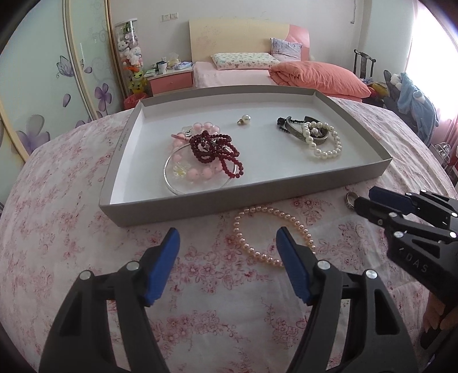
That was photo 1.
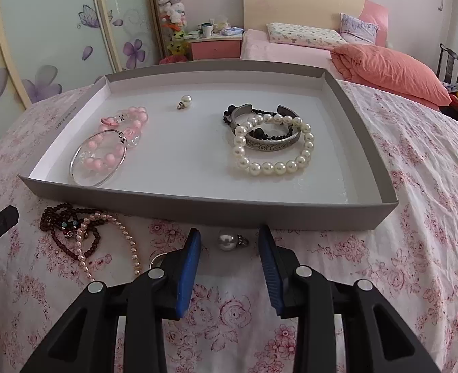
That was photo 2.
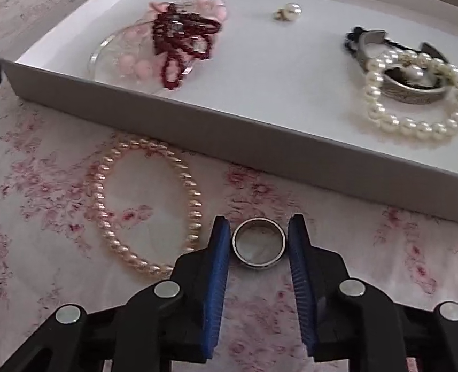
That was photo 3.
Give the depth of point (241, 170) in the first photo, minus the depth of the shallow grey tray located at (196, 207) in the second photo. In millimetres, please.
49 mm

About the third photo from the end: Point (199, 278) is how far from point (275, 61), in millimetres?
about 1895 mm

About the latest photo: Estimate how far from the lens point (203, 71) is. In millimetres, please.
about 186 mm

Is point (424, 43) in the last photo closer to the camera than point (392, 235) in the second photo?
no

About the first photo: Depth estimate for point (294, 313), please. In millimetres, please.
about 96 mm

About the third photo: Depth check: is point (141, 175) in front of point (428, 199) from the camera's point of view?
no

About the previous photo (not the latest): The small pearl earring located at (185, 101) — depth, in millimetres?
about 216 mm

